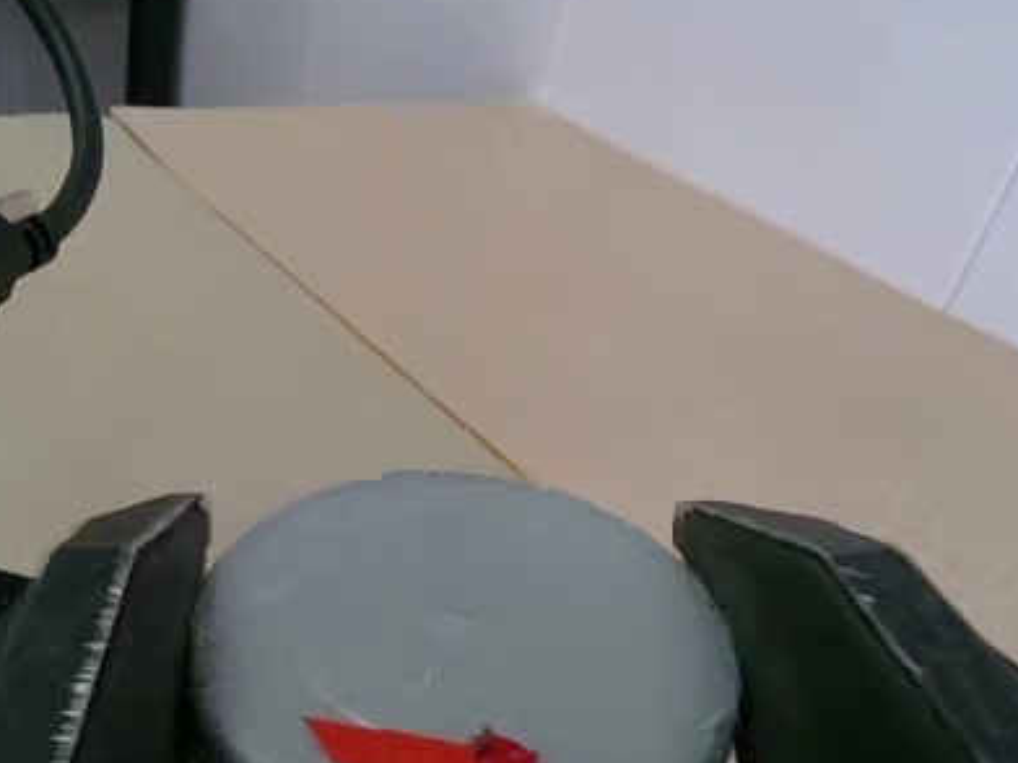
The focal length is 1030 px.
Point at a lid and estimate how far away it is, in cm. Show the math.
Pixel: (429, 605)
Edges: (198, 700), (736, 700)
Size in the image = 736 - 198 = 538 px
True size: about 4.2 cm
Depth = focal length * true size / size in the image = 1030 * 4.2 / 538 = 8.0 cm
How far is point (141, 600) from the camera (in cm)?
7.6
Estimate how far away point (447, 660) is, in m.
0.08
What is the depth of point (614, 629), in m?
0.09
